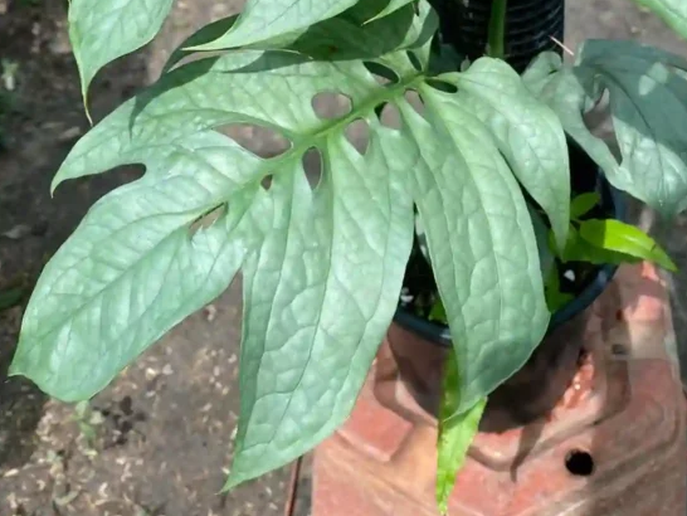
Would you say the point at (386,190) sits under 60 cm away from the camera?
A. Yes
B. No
B. No
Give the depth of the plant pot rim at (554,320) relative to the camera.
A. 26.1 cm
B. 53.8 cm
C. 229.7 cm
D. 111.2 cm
D. 111.2 cm
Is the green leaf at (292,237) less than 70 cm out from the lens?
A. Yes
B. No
B. No
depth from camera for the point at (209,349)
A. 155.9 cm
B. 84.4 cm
A. 155.9 cm
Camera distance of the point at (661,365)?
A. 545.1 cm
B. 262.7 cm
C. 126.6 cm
C. 126.6 cm
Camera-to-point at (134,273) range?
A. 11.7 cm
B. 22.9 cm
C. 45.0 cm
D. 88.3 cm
D. 88.3 cm
